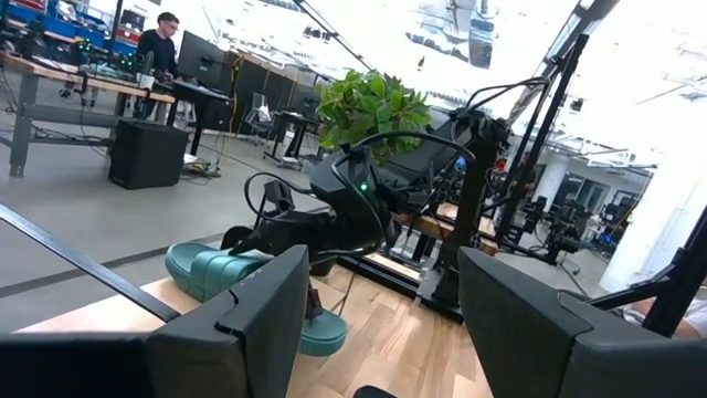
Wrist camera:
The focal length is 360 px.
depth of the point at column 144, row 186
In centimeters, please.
361.1 centimeters.

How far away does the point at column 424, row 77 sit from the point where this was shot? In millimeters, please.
5382 millimeters.

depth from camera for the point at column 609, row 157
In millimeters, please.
5042 millimeters.

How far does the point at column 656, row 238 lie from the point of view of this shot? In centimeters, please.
415.2 centimeters.

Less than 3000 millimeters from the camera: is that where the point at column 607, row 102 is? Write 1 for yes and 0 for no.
0

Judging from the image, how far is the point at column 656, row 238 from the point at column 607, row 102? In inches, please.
76.5 inches.

